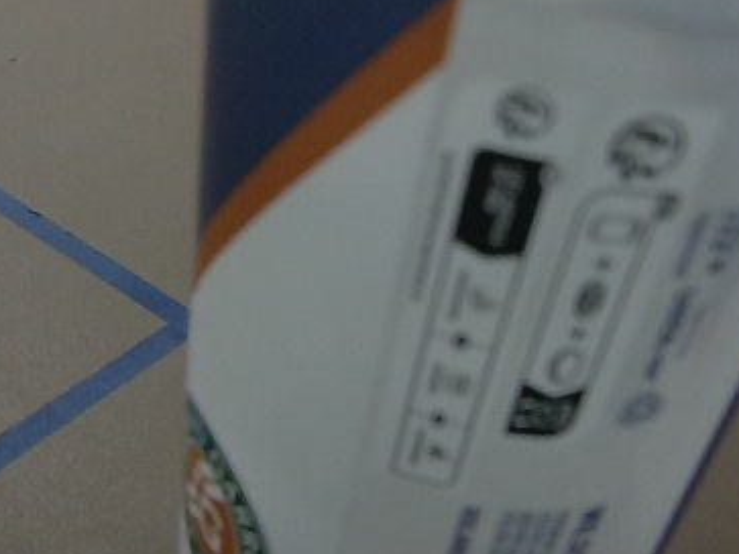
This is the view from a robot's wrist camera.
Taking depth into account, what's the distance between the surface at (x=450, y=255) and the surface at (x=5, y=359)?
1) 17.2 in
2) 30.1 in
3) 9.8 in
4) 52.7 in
3

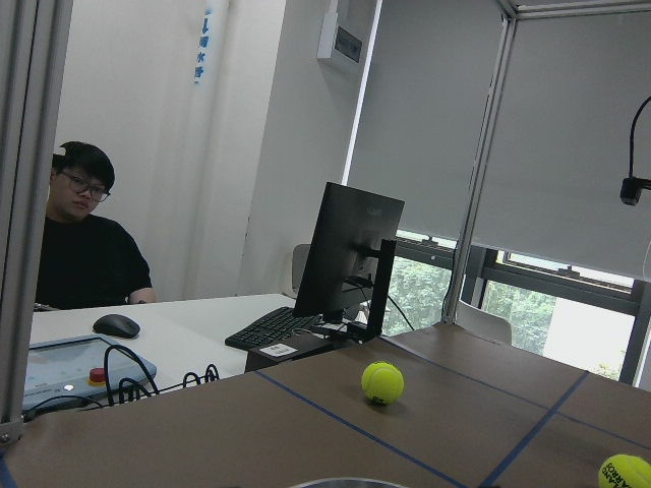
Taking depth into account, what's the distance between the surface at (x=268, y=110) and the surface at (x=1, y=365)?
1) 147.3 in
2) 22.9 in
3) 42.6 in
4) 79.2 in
4

